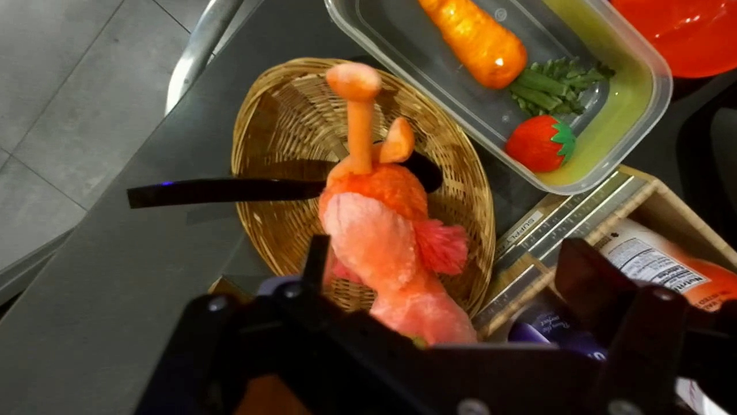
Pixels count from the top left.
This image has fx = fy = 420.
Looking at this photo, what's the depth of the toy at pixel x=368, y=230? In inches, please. about 10.9 in
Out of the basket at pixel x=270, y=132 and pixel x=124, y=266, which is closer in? the basket at pixel x=270, y=132
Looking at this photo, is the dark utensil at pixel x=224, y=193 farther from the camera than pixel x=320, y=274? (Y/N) Y
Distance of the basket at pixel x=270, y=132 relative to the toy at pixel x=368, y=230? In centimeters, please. about 10.3 cm
